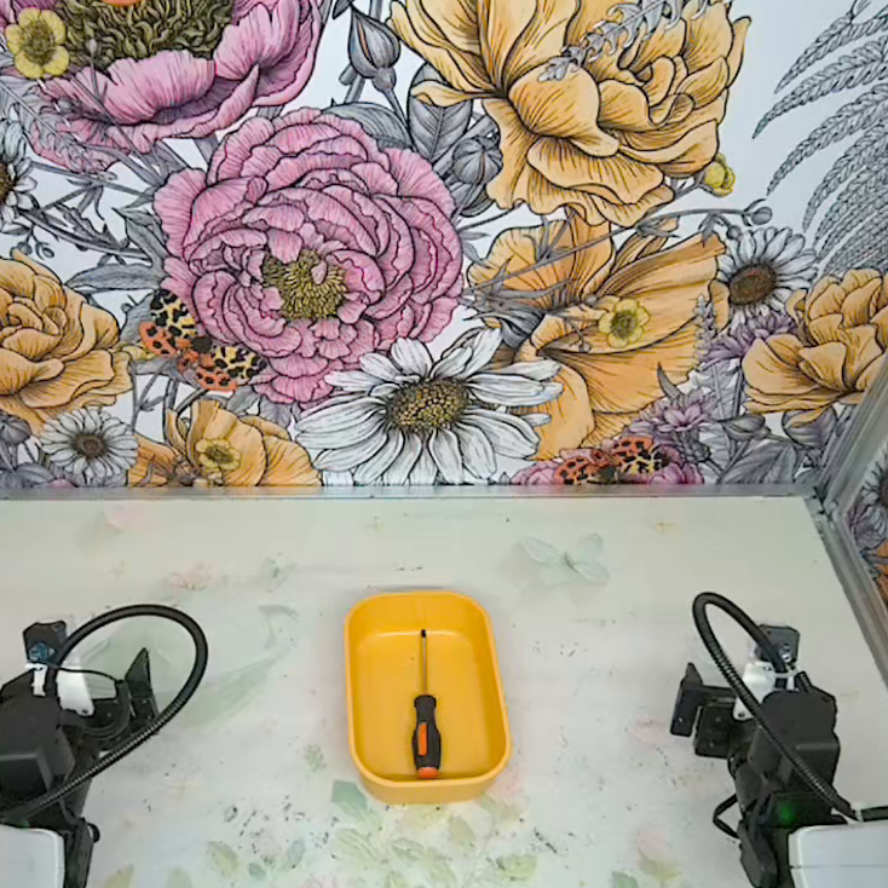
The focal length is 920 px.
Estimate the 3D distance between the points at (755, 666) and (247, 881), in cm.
52.1
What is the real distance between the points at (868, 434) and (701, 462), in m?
0.203
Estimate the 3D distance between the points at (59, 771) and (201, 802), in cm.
23.9
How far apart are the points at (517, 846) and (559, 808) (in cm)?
6.3
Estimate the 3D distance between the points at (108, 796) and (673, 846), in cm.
58.2
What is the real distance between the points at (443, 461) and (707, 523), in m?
0.361
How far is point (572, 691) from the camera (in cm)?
105.2
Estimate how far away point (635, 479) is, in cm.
128.6
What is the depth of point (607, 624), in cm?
110.5
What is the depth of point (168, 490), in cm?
128.7
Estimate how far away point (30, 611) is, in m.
1.107
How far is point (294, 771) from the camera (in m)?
0.984
